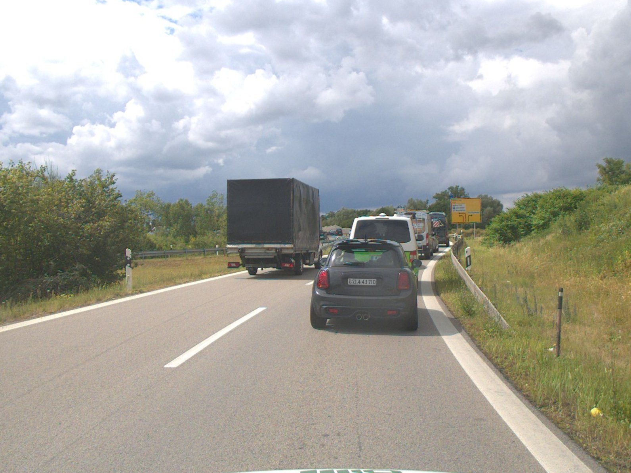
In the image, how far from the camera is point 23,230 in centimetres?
2077

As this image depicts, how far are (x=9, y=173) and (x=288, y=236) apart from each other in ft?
29.4

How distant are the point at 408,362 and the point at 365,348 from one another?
102 centimetres

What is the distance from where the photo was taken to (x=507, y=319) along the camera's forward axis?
10271mm

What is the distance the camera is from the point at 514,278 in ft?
63.7

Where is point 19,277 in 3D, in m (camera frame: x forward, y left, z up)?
(21.52, 9.96, -1.32)

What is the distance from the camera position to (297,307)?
523 inches

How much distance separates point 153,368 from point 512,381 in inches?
155

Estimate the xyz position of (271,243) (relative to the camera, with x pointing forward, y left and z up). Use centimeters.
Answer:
(2098, 144, -22)

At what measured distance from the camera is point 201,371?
7.16 metres

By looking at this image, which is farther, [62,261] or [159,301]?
[62,261]

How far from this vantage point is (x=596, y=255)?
23183 mm

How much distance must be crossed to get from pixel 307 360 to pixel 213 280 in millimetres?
13580

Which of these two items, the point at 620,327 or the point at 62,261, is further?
the point at 62,261

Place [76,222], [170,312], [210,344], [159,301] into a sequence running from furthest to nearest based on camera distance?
1. [76,222]
2. [159,301]
3. [170,312]
4. [210,344]

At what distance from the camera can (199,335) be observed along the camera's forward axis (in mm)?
9667

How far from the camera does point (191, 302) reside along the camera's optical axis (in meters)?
14.4

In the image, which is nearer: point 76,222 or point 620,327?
point 620,327

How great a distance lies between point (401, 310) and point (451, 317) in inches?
91.0

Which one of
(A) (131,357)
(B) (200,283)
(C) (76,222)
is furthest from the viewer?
(C) (76,222)

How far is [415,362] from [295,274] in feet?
49.7

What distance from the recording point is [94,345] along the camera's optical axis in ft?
28.9

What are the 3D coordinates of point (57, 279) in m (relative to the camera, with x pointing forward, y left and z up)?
(21.02, 8.47, -1.35)
